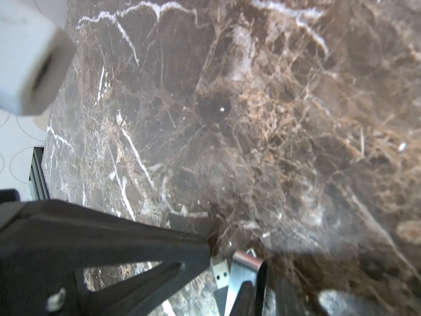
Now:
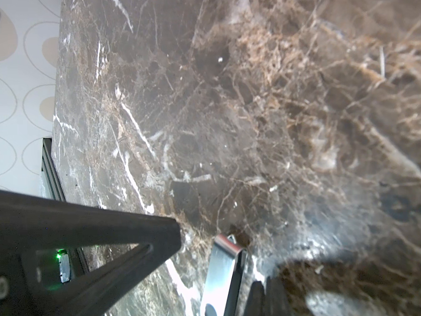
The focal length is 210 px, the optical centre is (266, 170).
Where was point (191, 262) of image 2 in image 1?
[184, 294]
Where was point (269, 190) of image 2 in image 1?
[262, 236]
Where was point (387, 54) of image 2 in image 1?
[366, 136]
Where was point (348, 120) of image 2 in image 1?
[333, 185]
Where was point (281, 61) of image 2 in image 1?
[277, 123]
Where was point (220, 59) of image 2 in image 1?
[221, 109]
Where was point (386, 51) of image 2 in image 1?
[365, 133]
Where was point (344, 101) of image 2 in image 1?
[330, 168]
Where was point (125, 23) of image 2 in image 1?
[131, 55]
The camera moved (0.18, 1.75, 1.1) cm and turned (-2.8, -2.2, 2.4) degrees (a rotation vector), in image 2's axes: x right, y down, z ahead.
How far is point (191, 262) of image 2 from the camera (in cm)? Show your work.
In image 1: (184, 294)
Lens distortion: small, but non-square pixels can throw off triangulation
Depth by eye ~ 13.8 cm
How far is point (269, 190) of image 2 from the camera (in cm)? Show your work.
In image 1: (262, 236)
Lens distortion: small, but non-square pixels can throw off triangulation
Depth by eye ~ 9.9 cm
